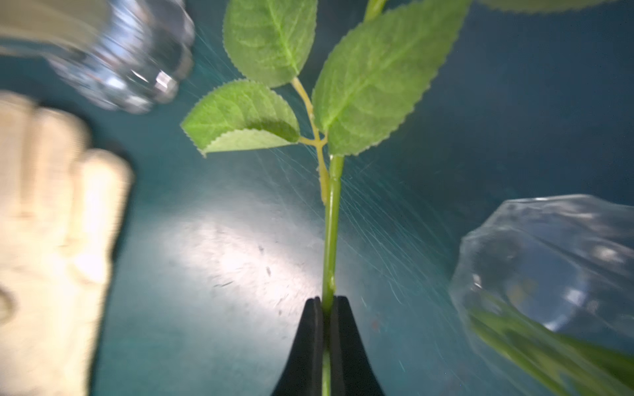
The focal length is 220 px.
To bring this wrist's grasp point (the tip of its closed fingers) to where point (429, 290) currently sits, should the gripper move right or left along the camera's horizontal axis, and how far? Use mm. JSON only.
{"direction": "right", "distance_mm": 78}

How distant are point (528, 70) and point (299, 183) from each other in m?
0.161

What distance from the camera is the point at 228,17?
7.8 centimetres

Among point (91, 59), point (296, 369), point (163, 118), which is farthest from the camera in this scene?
point (163, 118)

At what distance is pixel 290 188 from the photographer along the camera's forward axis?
154 millimetres

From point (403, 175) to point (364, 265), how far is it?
0.064 metres

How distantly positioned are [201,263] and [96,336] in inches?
3.93

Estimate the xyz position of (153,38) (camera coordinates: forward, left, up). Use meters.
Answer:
(0.129, 0.095, 0.082)

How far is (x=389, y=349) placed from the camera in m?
0.160

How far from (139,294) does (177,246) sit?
4.8 cm

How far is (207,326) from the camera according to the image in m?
0.165

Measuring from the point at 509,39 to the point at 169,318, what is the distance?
0.292 meters

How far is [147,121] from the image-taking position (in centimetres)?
15.4

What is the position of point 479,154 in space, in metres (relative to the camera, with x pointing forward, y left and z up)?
(0.146, -0.107, 0.021)

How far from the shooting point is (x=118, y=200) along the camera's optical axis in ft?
0.493

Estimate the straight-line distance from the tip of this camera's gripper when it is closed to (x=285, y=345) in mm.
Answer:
92

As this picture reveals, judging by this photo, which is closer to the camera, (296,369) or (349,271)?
(296,369)

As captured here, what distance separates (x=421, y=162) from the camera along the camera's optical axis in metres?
0.148

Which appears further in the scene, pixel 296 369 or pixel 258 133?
pixel 258 133

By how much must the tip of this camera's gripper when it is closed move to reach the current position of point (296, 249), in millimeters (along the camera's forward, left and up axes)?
(62, 15, 10)

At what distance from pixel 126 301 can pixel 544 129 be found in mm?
312

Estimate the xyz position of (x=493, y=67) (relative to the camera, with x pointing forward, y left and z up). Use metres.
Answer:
(0.141, -0.112, 0.072)

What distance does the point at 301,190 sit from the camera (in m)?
0.154

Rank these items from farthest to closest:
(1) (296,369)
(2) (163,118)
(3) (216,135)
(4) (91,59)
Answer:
(2) (163,118) → (4) (91,59) → (3) (216,135) → (1) (296,369)

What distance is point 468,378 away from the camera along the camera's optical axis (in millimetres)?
159

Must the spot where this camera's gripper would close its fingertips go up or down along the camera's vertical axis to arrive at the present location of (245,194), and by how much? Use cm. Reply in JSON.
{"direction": "up", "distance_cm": 4.7}
